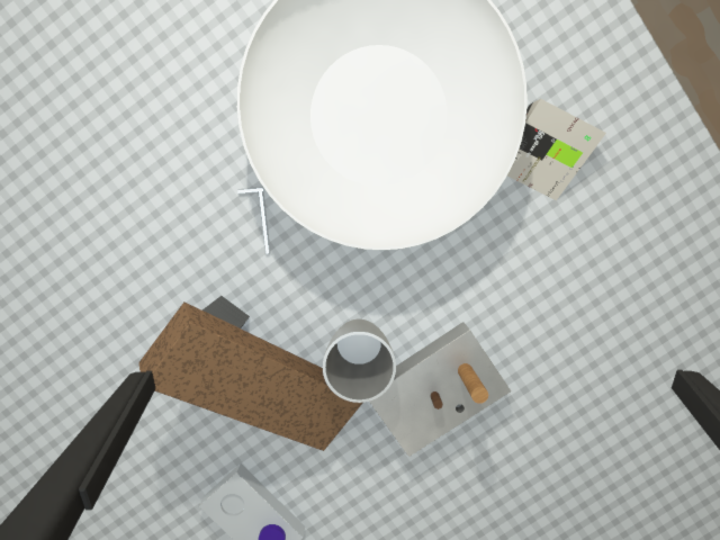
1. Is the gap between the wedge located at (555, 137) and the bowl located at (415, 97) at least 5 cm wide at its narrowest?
No.
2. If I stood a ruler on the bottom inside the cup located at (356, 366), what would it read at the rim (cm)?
7
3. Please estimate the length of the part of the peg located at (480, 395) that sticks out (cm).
6
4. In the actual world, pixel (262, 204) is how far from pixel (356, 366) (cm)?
18
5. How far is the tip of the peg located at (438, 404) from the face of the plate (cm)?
2
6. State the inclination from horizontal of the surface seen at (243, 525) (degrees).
0
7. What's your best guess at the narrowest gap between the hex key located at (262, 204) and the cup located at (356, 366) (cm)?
9
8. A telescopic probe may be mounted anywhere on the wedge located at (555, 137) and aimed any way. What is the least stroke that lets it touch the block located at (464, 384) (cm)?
14
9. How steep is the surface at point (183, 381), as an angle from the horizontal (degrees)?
31
